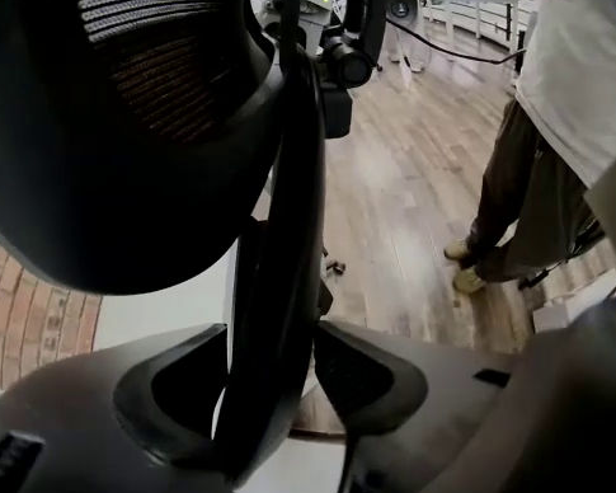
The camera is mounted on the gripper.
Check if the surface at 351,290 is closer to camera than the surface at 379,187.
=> yes
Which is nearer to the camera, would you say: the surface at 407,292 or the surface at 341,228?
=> the surface at 407,292
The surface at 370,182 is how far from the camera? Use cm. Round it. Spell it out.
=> one hundred twenty-five centimetres
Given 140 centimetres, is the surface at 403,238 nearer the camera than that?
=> yes
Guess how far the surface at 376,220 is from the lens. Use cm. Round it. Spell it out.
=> one hundred thirteen centimetres
